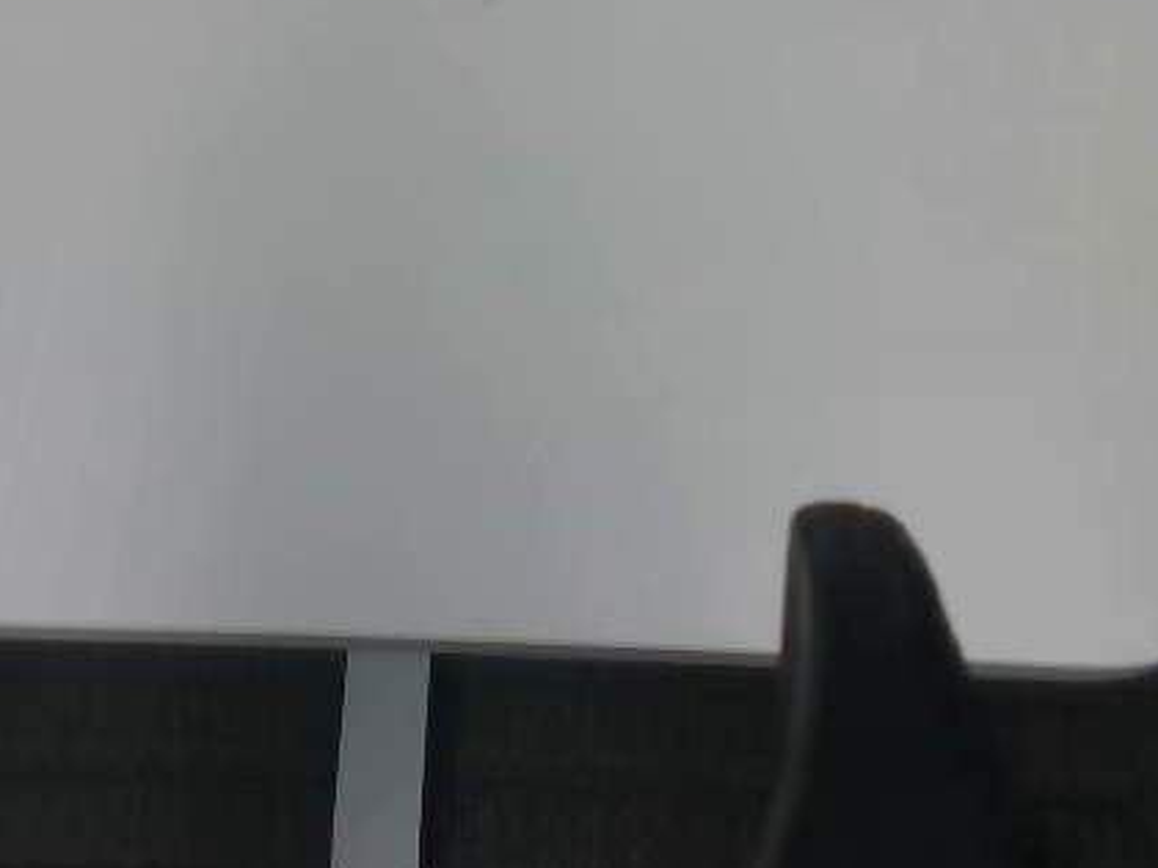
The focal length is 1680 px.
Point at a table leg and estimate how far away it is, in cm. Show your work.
Position in the image: (387, 682)
Edges: (339, 765), (421, 769)
Apparent span = sqrt((421 - 339)^2 + (769 - 765)^2) = 82 px
Physical span: about 6.3 cm
Distance from the camera = focal length * physical span / apparent span = 1680 * 6.3 / 82 = 129.1 cm
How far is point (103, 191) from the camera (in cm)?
53.3
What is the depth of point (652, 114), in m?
0.54
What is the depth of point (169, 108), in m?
0.55
